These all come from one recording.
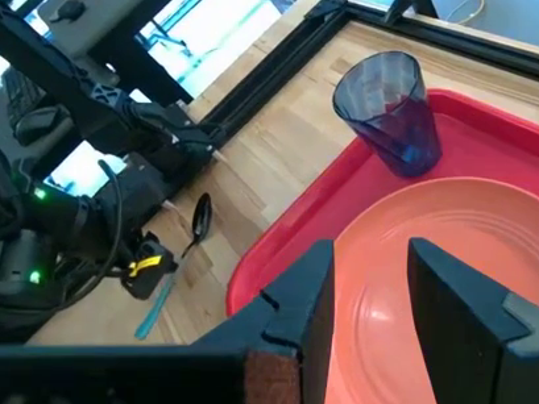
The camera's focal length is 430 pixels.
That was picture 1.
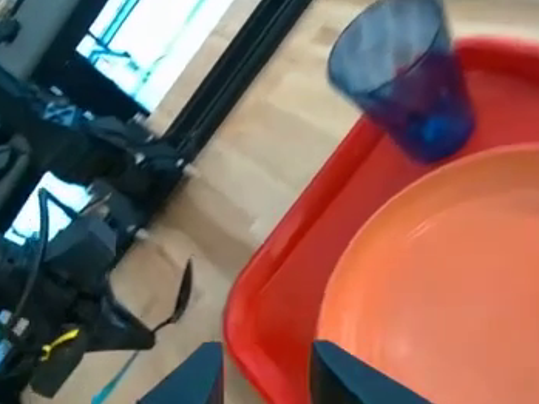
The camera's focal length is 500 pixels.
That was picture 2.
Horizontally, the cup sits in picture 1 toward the right.
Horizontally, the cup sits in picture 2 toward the right.
